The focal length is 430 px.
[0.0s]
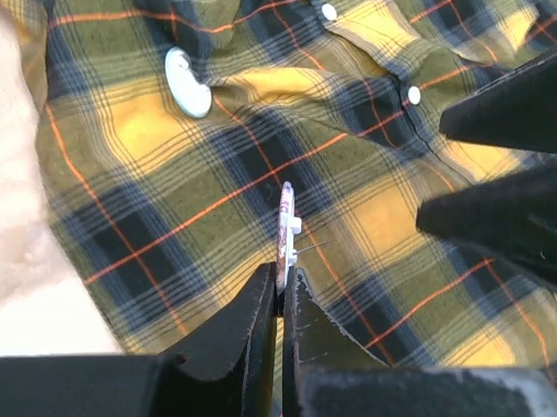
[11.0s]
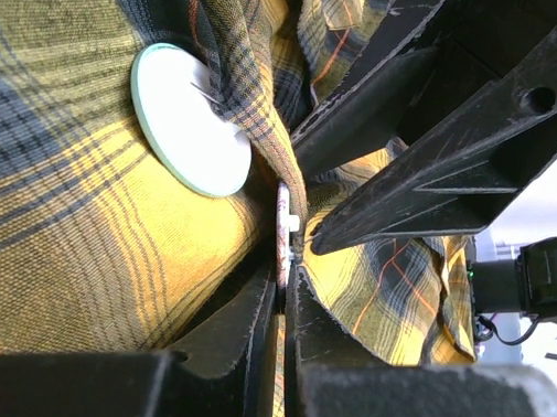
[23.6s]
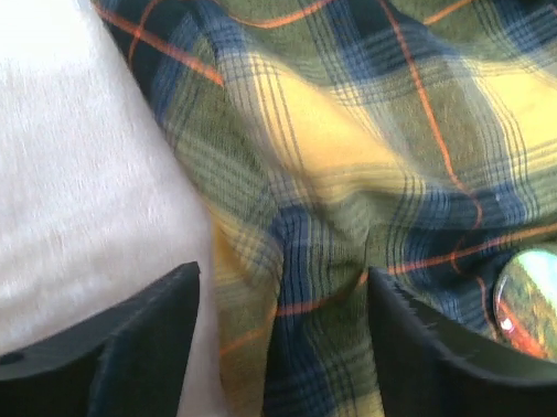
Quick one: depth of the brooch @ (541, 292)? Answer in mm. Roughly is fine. 167
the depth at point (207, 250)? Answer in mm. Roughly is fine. 177
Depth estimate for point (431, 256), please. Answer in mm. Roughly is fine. 164
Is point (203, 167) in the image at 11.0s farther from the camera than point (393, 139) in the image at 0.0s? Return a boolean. false
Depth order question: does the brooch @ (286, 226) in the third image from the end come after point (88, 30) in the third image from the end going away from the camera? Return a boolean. false
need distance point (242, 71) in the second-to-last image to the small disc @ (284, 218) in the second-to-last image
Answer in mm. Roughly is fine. 44
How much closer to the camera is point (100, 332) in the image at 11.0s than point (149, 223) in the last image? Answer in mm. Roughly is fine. 88
